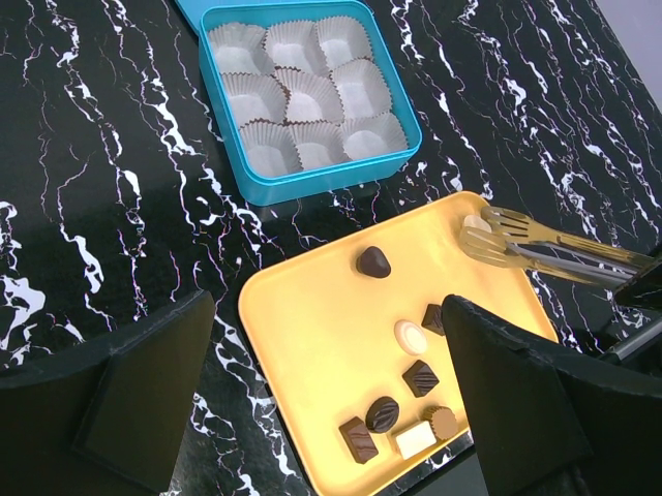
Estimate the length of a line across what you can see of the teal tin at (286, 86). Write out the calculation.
Physical span ~ 19.6 cm
Endpoints: (213, 111), (388, 53)
Span in pixels = sqrt((388 - 213)**2 + (111 - 53)**2) = 184 px
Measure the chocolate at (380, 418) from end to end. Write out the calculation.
Physical span ~ 3.3 cm
Endpoints: (374, 431), (391, 397)
Span in pixels = sqrt((391 - 374)**2 + (431 - 397)**2) = 38 px
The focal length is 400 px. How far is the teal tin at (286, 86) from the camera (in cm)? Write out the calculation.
Depth = focal length * physical span / span in pixels = 400 * 19.6 / 184 = 42.6 cm
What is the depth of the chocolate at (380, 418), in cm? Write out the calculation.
Depth = focal length * physical span / span in pixels = 400 * 3.3 / 38 = 34.7 cm
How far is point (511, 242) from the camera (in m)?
0.396
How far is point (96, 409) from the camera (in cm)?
7.5
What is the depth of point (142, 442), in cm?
9.4
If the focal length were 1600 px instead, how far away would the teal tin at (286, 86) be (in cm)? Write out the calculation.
Depth = focal length * physical span / span in pixels = 1600 * 19.6 / 184 = 170.4 cm
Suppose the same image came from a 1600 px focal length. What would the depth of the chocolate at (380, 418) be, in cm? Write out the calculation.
Depth = focal length * physical span / span in pixels = 1600 * 3.3 / 38 = 138.9 cm
